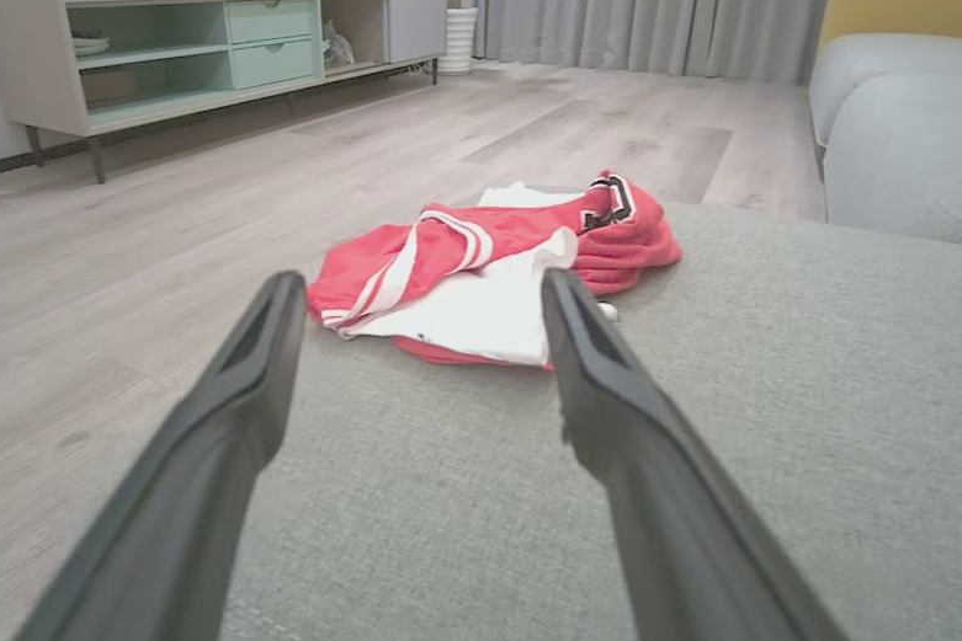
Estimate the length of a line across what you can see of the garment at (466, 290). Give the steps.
Real size: about 22.0 cm
Edges: (326, 325), (674, 240)
Apparent size = sqrt((674 - 326)^2 + (325 - 240)^2) = 358 px
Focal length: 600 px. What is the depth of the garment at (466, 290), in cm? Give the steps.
Distance = focal length * real size / apparent size = 600 * 22.0 / 358 = 36.9 cm
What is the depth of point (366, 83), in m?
3.154
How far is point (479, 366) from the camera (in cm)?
30.6
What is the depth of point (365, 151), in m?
2.005
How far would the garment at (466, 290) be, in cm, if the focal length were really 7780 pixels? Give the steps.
Distance = focal length * real size / apparent size = 7780 * 22.0 / 358 = 478.1 cm
